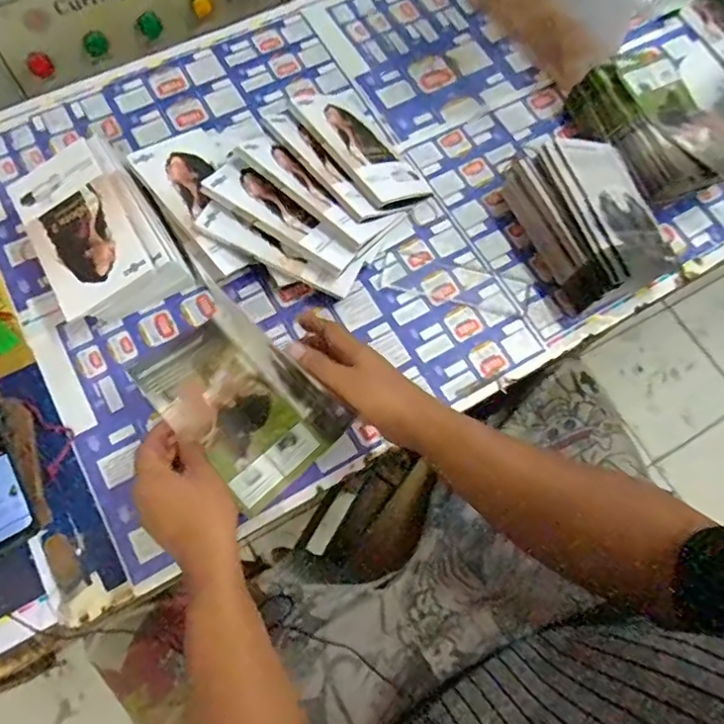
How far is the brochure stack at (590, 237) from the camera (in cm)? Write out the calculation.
Endpoints: (543, 141), (622, 296)
Real span ≈ 19.7 cm
Apparent span = √((622 − 543)² + (296 − 141)²) = 174 px
Focal length ≈ 560 px
Depth = focal length × real span ÷ apparent span = 560 × 19.7 ÷ 174 = 63.4 cm
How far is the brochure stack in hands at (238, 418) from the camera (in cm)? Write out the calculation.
Endpoints: (161, 344), (294, 481)
Real span ≈ 18.3 cm
Apparent span = √((294 − 161)² + (481 − 344)²) = 191 px
Depth = focal length × real span ÷ apparent span = 560 × 18.3 ÷ 191 = 53.7 cm
